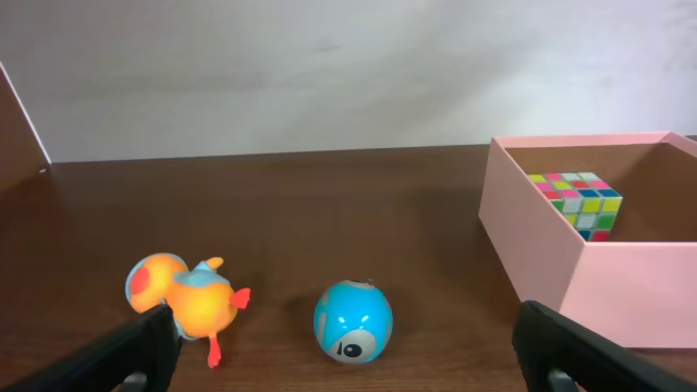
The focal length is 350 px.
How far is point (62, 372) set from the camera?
61mm

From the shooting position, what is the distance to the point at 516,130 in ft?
1.990

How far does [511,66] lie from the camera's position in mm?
553

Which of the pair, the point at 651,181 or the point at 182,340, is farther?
the point at 651,181

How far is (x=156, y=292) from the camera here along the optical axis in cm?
28.5

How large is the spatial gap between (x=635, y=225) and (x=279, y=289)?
39.9 centimetres

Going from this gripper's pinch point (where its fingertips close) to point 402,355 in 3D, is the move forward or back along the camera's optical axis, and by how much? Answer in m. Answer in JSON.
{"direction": "forward", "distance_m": 0.177}

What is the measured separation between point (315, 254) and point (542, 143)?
10.70 inches

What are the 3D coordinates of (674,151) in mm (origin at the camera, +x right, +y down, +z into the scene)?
(336, -47, 362)

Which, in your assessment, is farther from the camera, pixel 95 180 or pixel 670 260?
pixel 95 180

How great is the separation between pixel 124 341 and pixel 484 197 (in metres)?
0.393

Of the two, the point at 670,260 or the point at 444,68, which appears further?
the point at 444,68

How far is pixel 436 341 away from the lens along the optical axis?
283 millimetres

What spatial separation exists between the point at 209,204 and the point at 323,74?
264mm

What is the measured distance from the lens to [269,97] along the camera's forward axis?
576 millimetres

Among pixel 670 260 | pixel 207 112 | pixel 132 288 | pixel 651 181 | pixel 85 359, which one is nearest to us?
pixel 85 359

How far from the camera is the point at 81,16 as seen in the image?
51.5 centimetres

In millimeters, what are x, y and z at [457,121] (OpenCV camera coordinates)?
(183, -128, 598)

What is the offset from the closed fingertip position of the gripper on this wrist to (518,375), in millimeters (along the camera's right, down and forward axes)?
(124, 96, 159)

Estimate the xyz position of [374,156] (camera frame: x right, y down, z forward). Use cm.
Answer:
(4.1, -6.9, 59.9)

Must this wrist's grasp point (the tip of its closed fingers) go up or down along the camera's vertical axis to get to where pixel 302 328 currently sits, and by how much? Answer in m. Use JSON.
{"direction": "down", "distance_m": 0.078}

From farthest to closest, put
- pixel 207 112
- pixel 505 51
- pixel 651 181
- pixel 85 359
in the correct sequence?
pixel 207 112, pixel 505 51, pixel 651 181, pixel 85 359

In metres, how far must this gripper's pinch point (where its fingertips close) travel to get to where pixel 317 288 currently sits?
0.251

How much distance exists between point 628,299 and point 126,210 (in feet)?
1.818

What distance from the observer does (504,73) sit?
55.8 cm

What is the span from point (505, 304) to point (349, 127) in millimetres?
387

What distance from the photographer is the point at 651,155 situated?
1.236 ft
